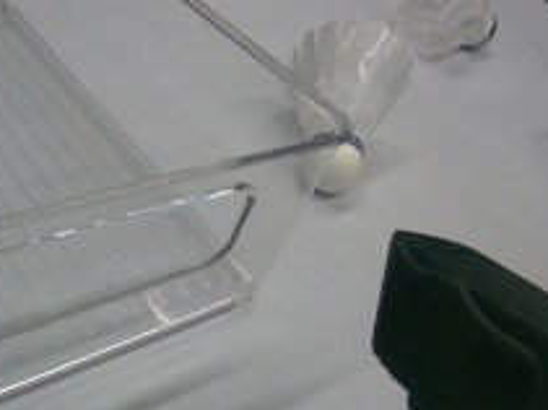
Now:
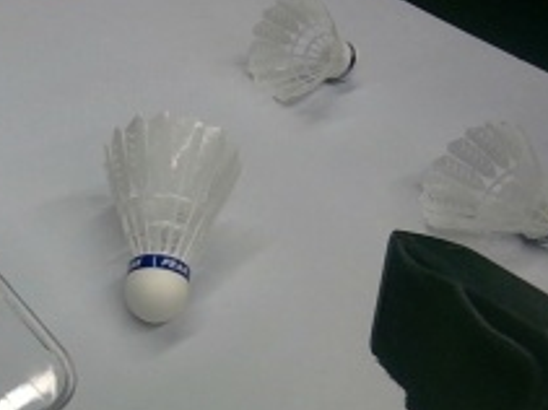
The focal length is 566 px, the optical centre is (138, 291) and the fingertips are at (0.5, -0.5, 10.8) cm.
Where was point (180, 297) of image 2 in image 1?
[355, 171]
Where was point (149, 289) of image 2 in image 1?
[331, 159]
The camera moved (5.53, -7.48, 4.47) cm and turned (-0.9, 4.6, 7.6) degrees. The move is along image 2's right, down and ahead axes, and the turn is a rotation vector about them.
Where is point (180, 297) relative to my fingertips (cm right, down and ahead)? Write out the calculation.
Same point in image 1: (355, 171)
Lens distortion: small
Corrected for the turn = (355, 171) rotated by (0.9, -4.6, -7.6) degrees = (287, 141)
Parallax in y = 141 - 297 = -156 px
Pixels from centre = 141 - 291 = -150 px
Depth = (focal length * move down - pixels from centre * move ahead) / parallax = (566 * (-7.48) - (-150) * 4.47) / (-156) = (-4233.68 - (-670.5)) / (-156) = -3563.18 / (-156) = 22.8 cm
Right of the camera = (x - centre x) * depth / focal length = (180 - 138) * 22.8 / 566 = 1.7 cm
Down from the camera = (y - centre y) * depth / focal length = (297 - 291) * 22.8 / 566 = 0.2 cm
Offset = (right, down, depth) - fingertips = (1.7, 0.2, 22.8) - (0.5, -0.5, 10.8) = (1.2, 0.7, 12.0) cm
Between the fingers? no
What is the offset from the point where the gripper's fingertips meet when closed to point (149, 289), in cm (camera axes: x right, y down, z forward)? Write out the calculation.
Same point in image 1: (331, 159)
Lens distortion: small
Corrected for the turn = (331, 159) rotated by (0.9, -4.6, -7.6) degrees = (263, 132)
Parallax in y = 132 - 289 = -157 px
Pixels from centre = 132 - 291 = -159 px
Depth = (focal length * move down - pixels from centre * move ahead) / parallax = (566 * (-7.48) - (-159) * 4.47) / (-157) = (-4233.68 - (-710.73)) / (-157) = -3522.95 / (-157) = 22.4 cm
Right of the camera = (x - centre x) * depth / focal length = (149 - 138) * 22.4 / 566 = 0.4 cm
Down from the camera = (y - centre y) * depth / focal length = (289 - 291) * 22.4 / 566 = -0.1 cm
Offset = (right, down, depth) - fingertips = (0.4, -0.1, 22.4) - (0.5, -0.5, 10.8) = (-0.1, 0.4, 11.6) cm
Between the fingers? no
